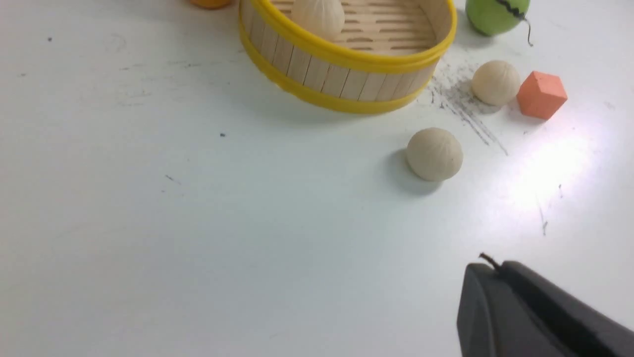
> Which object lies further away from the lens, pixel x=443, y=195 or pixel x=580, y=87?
Of pixel x=443, y=195 and pixel x=580, y=87, the camera is farther from pixel x=580, y=87.
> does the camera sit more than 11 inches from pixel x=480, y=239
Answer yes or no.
yes
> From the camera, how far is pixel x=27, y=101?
Seen from the camera, pixel x=27, y=101 lies at a depth of 14.3 inches.
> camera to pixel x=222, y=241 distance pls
In camera coordinates, pixel x=222, y=241 has a depth of 13.3 inches.
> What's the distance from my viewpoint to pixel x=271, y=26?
From the lens, pixel x=271, y=26 is about 16.0 inches away.
